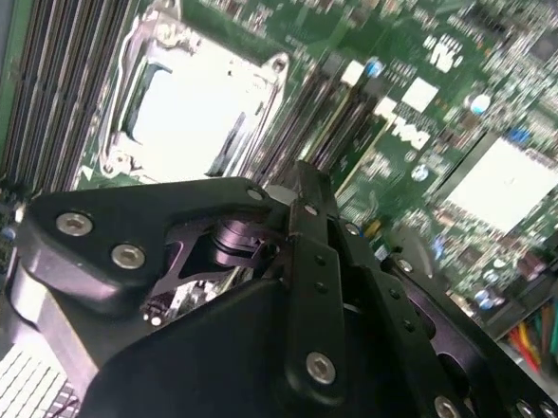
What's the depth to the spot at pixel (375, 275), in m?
Looks like 0.104 m.

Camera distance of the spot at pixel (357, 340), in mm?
85 mm.

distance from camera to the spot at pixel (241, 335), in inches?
The spot at pixel (241, 335) sits about 2.8 in away.

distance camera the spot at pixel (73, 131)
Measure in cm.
I'd say 19.7 cm.

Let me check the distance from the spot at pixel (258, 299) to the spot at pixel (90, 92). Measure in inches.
Around 6.2 in.

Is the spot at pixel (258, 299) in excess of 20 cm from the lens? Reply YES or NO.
NO

